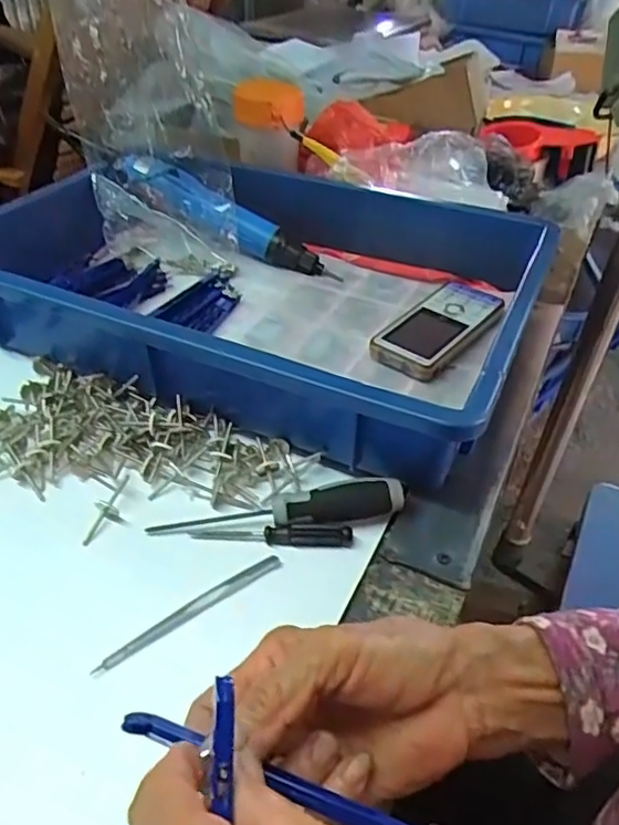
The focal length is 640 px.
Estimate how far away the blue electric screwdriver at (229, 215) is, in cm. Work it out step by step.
Edge pixels: (120, 162), (342, 281)
Physical size parallel to the image plane ≈ 23.8 cm
Size in pixels = √((342 − 120)² + (281 − 162)²) = 252 px
Depth = focal length × physical size ÷ size in pixels = 640 × 23.8 ÷ 252 = 60.4 cm
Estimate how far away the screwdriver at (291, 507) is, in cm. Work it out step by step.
Edge pixels: (145, 530), (404, 494)
Physical size parallel to the image plane ≈ 15.3 cm
Size in pixels = √((404 − 145)² + (530 − 494)²) = 261 px
Depth = focal length × physical size ÷ size in pixels = 640 × 15.3 ÷ 261 = 37.5 cm
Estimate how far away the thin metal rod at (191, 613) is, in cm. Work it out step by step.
Edge pixels: (91, 671), (278, 557)
Physical size parallel to the image plane ≈ 11.4 cm
Size in pixels = √((278 − 91)² + (671 − 557)²) = 219 px
Depth = focal length × physical size ÷ size in pixels = 640 × 11.4 ÷ 219 = 33.3 cm
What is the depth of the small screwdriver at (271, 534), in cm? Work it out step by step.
Edge pixels: (190, 535), (353, 535)
Physical size parallel to the image plane ≈ 9.4 cm
Size in pixels = 353 − 190 = 163 px
Depth = focal length × physical size ÷ size in pixels = 640 × 9.4 ÷ 163 = 36.9 cm
